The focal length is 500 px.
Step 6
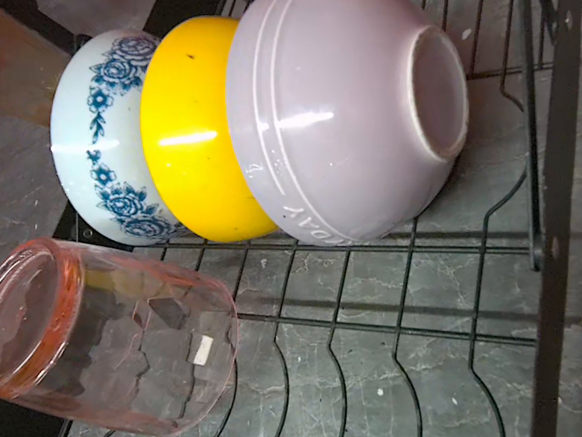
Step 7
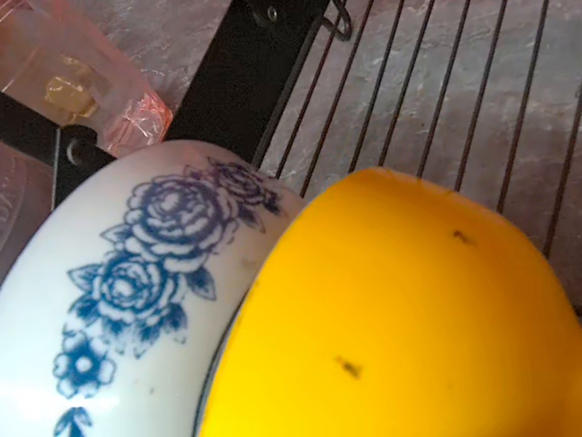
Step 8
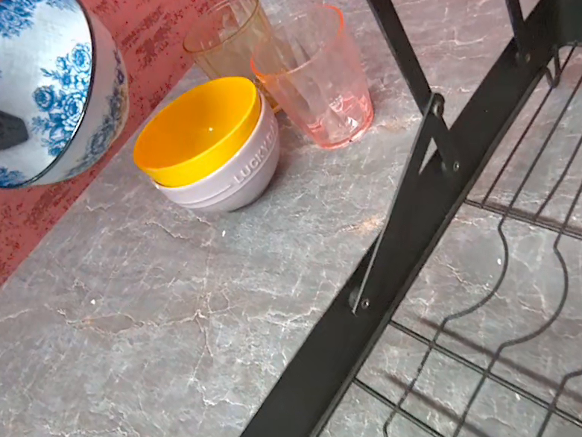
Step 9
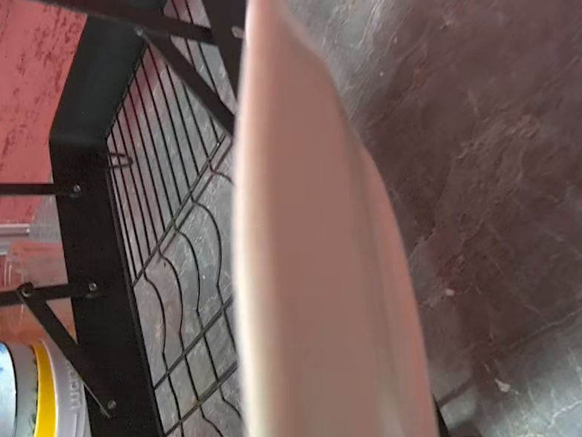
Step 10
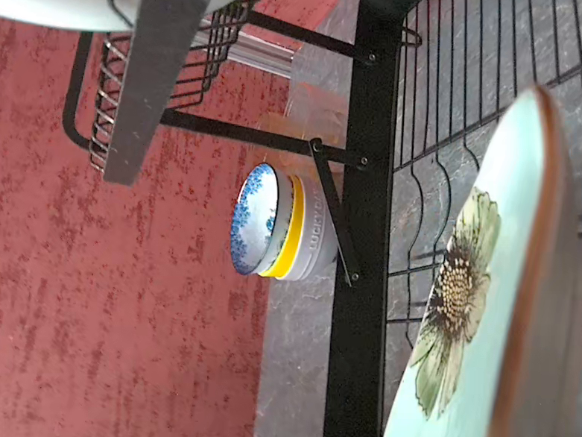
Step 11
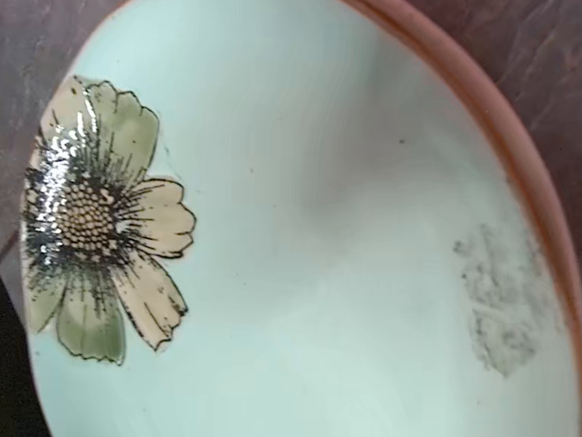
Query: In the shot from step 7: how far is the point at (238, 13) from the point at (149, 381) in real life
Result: 6.5 inches or so.
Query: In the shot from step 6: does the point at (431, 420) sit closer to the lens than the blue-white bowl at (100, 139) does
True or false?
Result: true
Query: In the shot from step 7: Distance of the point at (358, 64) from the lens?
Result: It's about 10.3 inches away.
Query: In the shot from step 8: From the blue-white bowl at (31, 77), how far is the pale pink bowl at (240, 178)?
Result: Looks like 5.8 inches.
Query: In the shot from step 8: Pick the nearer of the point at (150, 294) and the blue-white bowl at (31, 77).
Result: The blue-white bowl at (31, 77).
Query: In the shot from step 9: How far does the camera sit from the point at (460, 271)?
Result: Depth: 8.9 inches.
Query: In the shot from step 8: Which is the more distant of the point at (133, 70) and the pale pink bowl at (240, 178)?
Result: The point at (133, 70), I'd say.
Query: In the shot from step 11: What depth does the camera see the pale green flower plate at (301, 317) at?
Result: Roughly 6.3 inches from the viewpoint.
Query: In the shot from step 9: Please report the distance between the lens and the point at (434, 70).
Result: It's roughly 9.3 inches from the lens.
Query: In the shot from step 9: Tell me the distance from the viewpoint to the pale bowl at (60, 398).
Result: It's roughly 21.2 inches from the lens.
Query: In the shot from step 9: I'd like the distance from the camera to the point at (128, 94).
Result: It's 19.9 inches away.
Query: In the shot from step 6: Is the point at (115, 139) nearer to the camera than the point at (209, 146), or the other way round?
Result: The point at (209, 146) is in front.
